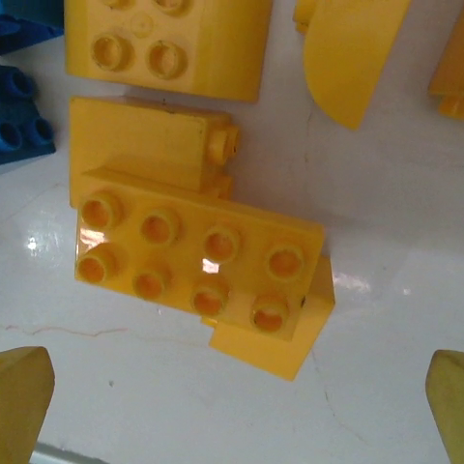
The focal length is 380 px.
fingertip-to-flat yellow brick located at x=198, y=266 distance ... 2.7 cm
